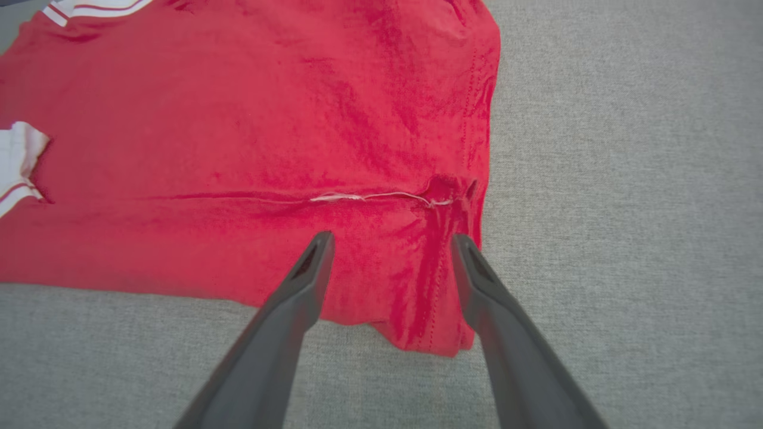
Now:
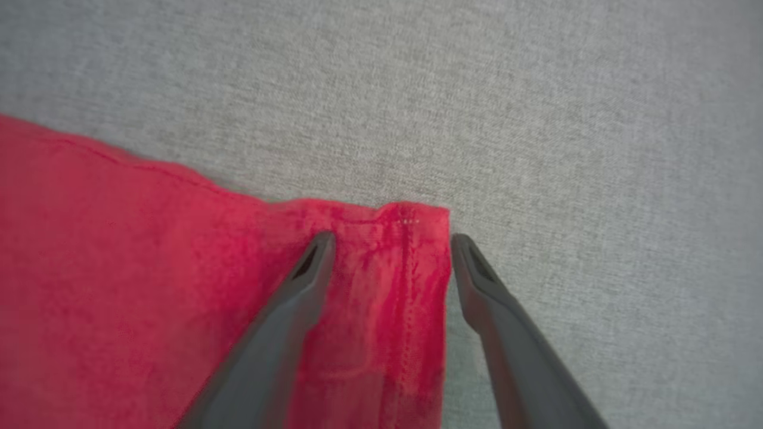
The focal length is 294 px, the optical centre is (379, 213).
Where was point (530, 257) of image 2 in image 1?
[569, 75]
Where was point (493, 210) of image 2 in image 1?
[538, 59]
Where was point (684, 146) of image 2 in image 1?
[643, 17]
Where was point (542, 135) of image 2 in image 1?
[552, 27]
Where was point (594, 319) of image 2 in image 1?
[626, 99]
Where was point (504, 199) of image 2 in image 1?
[542, 54]
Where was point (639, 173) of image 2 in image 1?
[620, 32]
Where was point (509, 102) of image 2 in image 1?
[528, 19]
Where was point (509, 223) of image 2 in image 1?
[549, 63]
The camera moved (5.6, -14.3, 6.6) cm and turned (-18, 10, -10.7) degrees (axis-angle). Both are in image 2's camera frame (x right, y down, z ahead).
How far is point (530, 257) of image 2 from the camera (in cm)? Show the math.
In image 1: (569, 75)
Lens distortion: small
With the camera's turn undone = (569, 75) rotated by (18, -10, 10.7) degrees = (563, 4)
Disparity in y = 4 − 257 = -253 px
Pixels from centre = 4 − 213 = -209 px
Depth = (focal length × move down − pixels from centre × move ahead) ÷ disparity = (294 × (-14.3) − (-209) × 6.6) ÷ (-253) = (-4204.2 − (-1379.4)) ÷ (-253) = -2824.8 ÷ (-253) = 11.2 cm
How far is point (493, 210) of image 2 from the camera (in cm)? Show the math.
In image 1: (538, 59)
Lens distortion: small
With the camera's turn undone = (538, 59) rotated by (18, -10, 10.7) degrees = (541, -27)
Disparity in y = -27 − 210 = -237 px
Pixels from centre = -27 − 213 = -240 px
Depth = (focal length × move down − pixels from centre × move ahead) ÷ disparity = (294 × (-14.3) − (-240) × 6.6) ÷ (-237) = (-4204.2 − (-1584)) ÷ (-237) = -2620.2 ÷ (-237) = 11.1 cm
